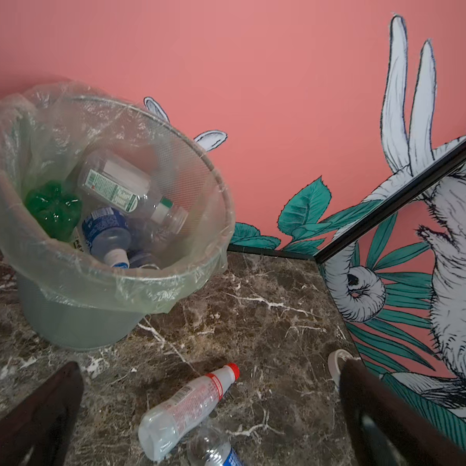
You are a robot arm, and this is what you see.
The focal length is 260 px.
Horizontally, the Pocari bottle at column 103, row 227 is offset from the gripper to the left.
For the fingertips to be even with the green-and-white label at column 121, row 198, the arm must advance 0.298 meters.
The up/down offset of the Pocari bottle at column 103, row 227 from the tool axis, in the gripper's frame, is 0.082 meters down.
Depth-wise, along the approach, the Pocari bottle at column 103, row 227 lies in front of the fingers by 0.273 meters.
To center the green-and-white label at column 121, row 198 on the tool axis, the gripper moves 0.123 meters left and 0.051 meters down.
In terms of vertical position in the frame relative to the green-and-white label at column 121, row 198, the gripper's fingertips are further down.
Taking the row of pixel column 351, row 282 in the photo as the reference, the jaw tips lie below it.
